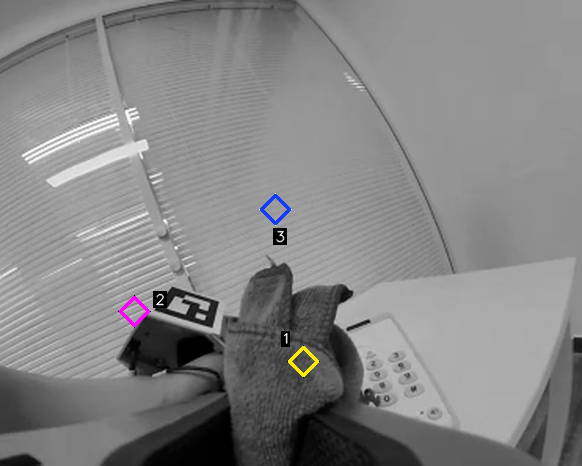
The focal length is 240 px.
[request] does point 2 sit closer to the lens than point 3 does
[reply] yes
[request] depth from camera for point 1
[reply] about 6.0 centimeters
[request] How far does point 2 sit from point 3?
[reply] about 54.6 centimeters
